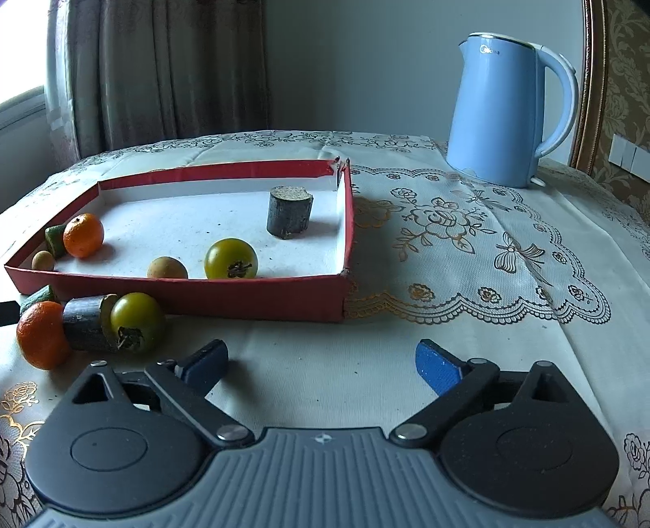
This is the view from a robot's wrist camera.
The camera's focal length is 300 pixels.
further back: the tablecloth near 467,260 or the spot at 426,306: the tablecloth near 467,260
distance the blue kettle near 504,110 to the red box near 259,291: 40.5 cm
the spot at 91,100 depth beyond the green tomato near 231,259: 39.6 cm
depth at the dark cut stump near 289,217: 23.4 cm
